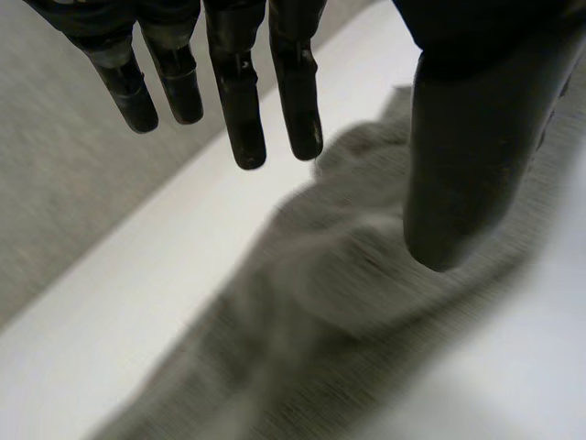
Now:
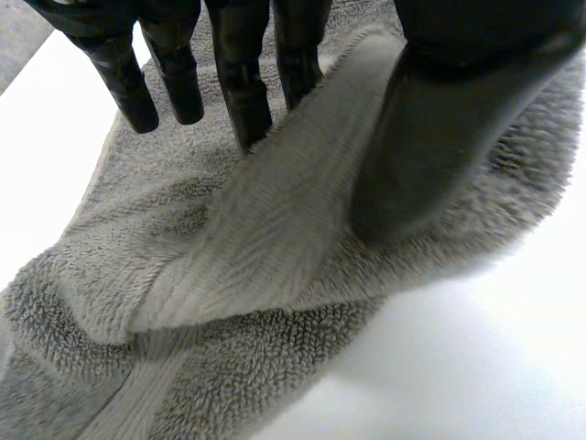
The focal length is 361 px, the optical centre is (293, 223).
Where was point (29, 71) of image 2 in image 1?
[207, 153]
